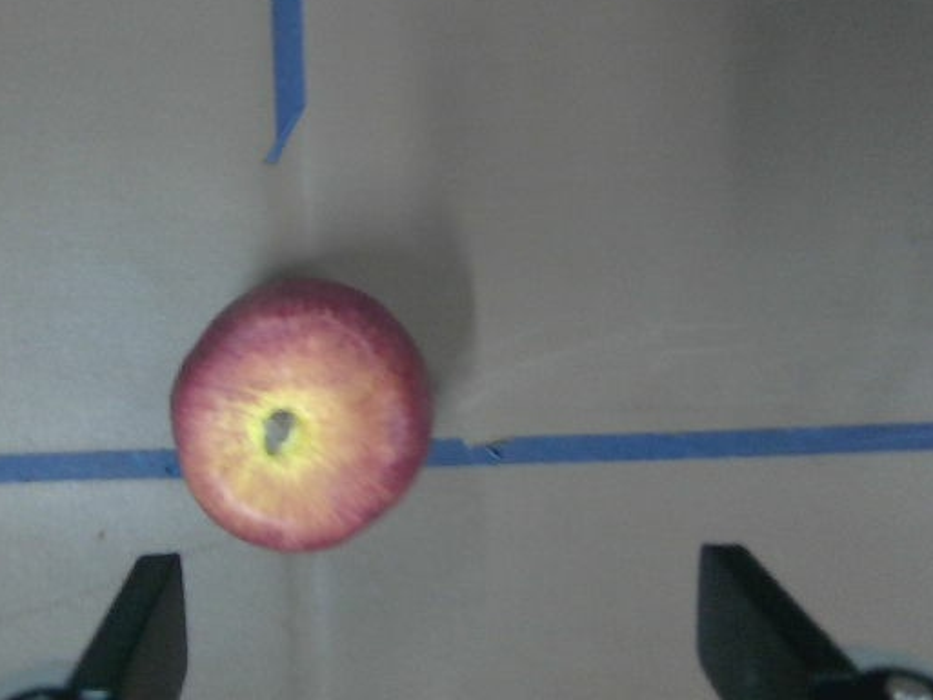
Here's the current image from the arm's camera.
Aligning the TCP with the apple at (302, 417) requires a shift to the left.
